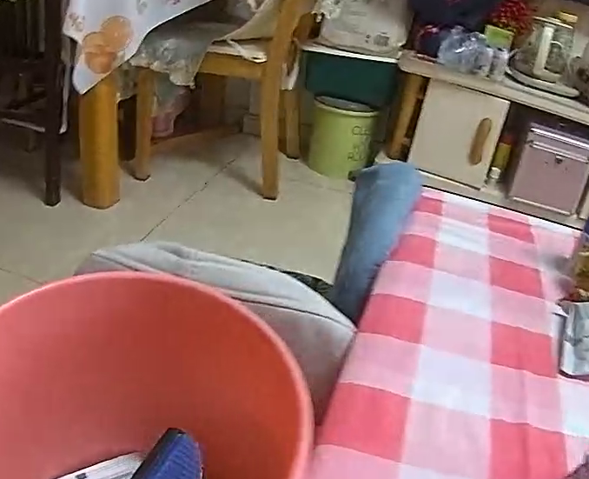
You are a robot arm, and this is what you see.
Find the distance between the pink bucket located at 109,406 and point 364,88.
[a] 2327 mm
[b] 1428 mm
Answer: [b]
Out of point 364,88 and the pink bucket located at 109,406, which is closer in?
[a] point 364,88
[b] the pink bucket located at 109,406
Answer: [b]
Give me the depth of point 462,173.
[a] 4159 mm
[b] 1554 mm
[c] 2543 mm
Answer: [b]
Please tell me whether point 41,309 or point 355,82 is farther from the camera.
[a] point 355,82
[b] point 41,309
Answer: [a]
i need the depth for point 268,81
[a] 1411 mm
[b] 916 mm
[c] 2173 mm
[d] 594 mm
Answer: [a]
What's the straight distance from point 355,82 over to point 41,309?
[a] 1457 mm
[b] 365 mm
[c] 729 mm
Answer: [a]
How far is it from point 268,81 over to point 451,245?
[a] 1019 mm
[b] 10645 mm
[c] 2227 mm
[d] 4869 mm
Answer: [a]
